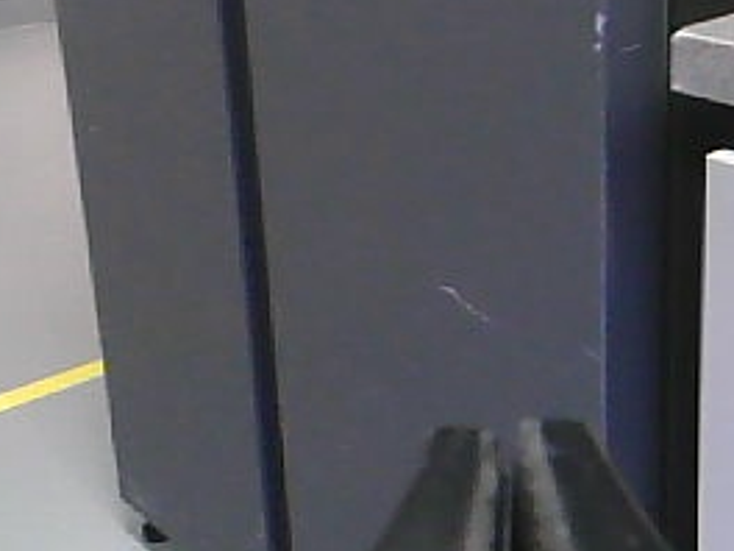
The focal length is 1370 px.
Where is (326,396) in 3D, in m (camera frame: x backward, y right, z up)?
(-1.336, -0.038, -0.116)

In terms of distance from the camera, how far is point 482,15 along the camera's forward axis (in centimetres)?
99.6

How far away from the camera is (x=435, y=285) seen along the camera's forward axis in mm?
1137

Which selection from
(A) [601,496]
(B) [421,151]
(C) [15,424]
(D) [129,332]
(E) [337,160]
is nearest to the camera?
(A) [601,496]

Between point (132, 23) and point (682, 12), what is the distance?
69.0 cm

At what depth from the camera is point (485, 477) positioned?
108 mm

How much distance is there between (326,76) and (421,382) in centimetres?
27.8

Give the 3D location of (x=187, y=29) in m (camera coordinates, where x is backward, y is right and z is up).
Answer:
(-1.355, -0.175, 0.241)

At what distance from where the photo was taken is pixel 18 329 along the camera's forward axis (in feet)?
8.14

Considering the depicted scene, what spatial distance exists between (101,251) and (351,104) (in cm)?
58.8

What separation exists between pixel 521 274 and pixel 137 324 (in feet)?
2.33

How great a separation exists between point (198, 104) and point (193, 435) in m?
0.41

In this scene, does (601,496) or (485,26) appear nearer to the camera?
(601,496)

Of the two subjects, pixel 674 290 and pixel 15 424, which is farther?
pixel 15 424

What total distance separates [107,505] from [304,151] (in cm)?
84.6

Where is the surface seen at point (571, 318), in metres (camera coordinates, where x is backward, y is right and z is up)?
(-1.006, 0.150, -0.033)

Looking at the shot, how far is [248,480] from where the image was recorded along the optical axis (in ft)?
4.97

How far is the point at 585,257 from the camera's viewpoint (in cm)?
97.7

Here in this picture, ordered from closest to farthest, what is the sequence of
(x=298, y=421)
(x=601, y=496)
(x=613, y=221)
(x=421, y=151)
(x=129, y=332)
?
(x=601, y=496) → (x=613, y=221) → (x=421, y=151) → (x=298, y=421) → (x=129, y=332)

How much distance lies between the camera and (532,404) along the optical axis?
41.46 inches

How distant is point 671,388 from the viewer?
1.02 meters

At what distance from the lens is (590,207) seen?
957 millimetres
